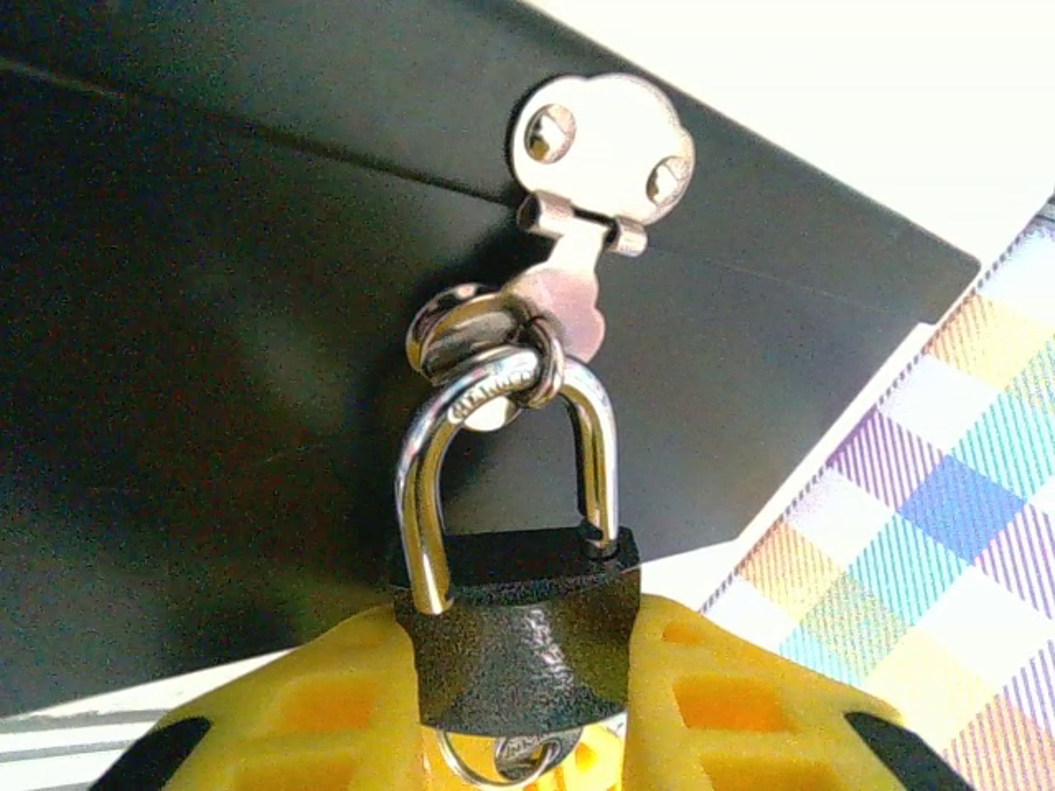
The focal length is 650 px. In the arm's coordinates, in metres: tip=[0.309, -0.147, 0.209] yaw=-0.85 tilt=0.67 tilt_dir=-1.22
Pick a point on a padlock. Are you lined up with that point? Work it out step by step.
Padlock: at (518, 635)
Spot straight below the gripper: (191, 233)
Error right in the image ≈ -0.008 m (measured parallel to the ground, though from here the point appears right of the landing spot)
Error up in the image ≈ 0.020 m (measured parallel to the ground, though from here the point appears below the landing spot)
Image right, in the arm's axes = (cos(yaw), sin(yaw)) = (cos(-0.85), sin(-0.85)) = (0.660, -0.751)
Image up, in the arm's axes = (-sin(yaw), cos(yaw)) = (0.751, 0.660)
Move = error right × image right + error up × image up = -0.008 × (0.660, -0.751) + 0.020 × (0.751, 0.660) = (0.010, 0.019) m
Goal = tip + move = (0.309, -0.147) + (0.010, 0.019) = (0.319, -0.128) m
Length of the move = √(0.010² + 0.019²) = 0.021 m
Lined up (within 0.02 m)? 0.021 ≥ 0.02, so no
